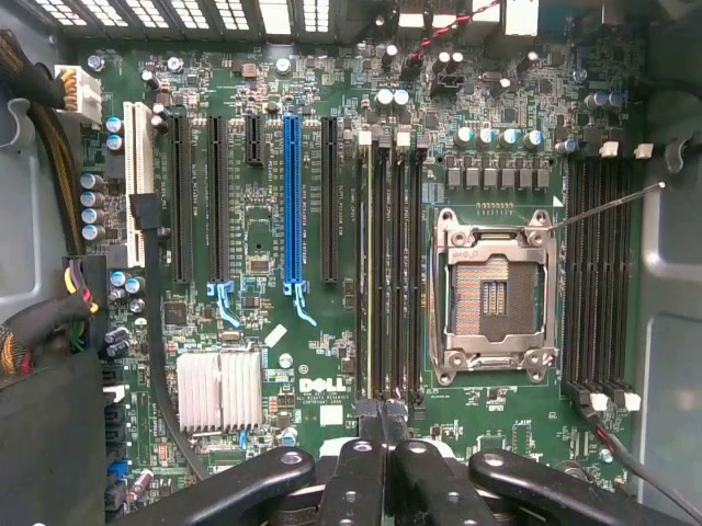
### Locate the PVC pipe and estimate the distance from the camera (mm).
not in the image

